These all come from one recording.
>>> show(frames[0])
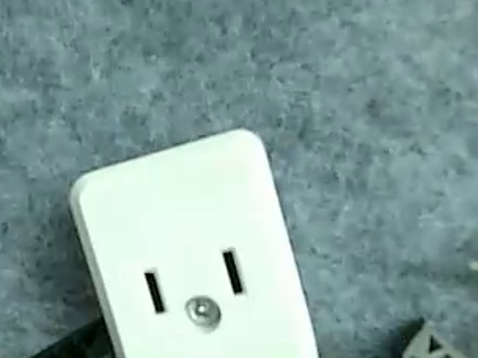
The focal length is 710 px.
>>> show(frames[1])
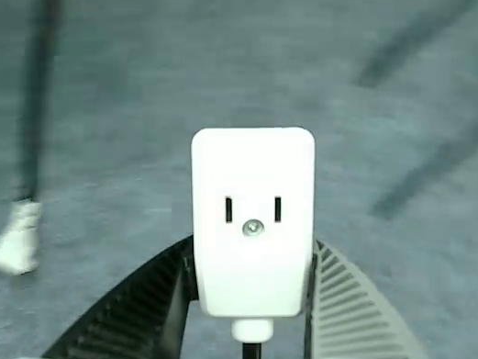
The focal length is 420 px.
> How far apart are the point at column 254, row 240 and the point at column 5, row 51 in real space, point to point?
16 cm
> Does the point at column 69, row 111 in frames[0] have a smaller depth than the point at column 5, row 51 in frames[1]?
yes
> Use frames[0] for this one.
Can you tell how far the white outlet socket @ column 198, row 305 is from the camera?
11 cm
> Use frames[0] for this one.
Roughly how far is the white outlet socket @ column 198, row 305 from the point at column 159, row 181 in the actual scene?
2 cm
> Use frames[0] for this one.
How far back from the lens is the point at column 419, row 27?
13 cm
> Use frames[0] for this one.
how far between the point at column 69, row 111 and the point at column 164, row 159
3 cm
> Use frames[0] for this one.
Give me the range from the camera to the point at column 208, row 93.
13 cm
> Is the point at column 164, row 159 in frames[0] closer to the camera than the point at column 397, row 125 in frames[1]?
yes
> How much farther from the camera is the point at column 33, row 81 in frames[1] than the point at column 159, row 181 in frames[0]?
9 cm
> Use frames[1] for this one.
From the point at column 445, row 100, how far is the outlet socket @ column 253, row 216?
13 cm
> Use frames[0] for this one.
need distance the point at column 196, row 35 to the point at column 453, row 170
5 cm
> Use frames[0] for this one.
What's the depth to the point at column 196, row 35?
13 cm
